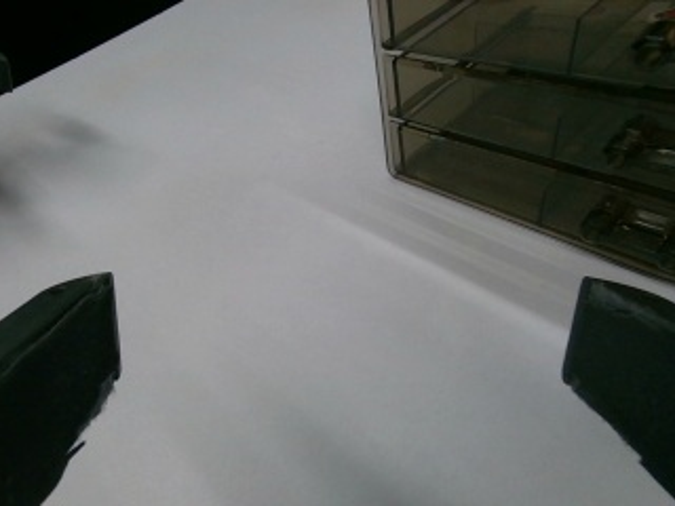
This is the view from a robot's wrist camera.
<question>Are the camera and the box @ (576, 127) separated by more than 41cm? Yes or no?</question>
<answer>No</answer>
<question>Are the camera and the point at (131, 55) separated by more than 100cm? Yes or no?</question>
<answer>No</answer>
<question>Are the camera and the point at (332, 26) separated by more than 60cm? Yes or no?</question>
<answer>No</answer>
